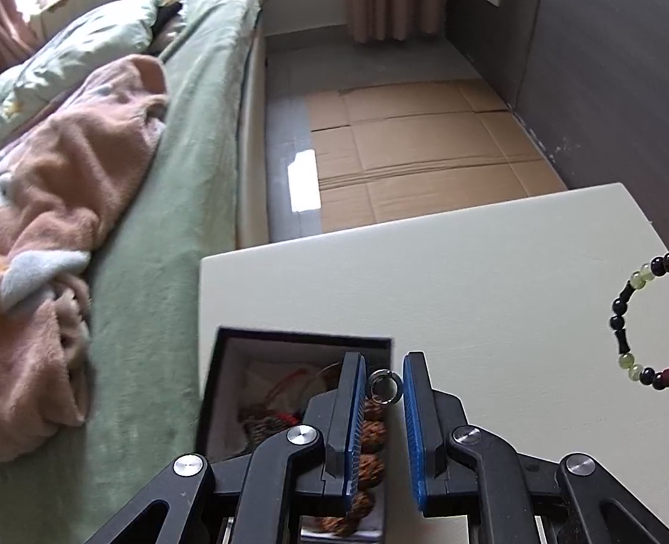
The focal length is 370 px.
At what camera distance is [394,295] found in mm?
277

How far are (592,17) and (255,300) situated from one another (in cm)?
92.7

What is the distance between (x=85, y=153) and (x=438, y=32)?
63.70 inches

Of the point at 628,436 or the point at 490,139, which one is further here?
the point at 490,139

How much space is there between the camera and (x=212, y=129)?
45.4cm

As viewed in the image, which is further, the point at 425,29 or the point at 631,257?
the point at 425,29

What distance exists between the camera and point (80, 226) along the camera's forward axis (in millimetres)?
314

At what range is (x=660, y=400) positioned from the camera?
192 mm

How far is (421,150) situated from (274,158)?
42.9cm

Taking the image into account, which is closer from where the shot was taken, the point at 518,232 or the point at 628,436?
the point at 628,436

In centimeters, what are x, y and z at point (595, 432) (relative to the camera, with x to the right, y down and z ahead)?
(18.0, 11.6, 19.6)

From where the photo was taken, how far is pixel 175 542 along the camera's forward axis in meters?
0.05

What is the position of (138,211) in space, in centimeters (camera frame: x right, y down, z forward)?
(-21.5, -6.4, 36.0)

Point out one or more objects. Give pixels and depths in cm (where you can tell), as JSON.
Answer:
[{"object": "open black jewelry box", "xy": [234, 379], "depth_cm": 22.3}, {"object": "white table", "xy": [499, 271], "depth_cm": 27.6}, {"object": "small silver ring", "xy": [383, 386]}, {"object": "pink blanket", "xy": [17, 234]}]

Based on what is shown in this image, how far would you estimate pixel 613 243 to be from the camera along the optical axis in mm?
271

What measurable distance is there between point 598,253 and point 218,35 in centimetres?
77.2

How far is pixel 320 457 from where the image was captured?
0.256 feet

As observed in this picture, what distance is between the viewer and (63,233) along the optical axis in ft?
0.99
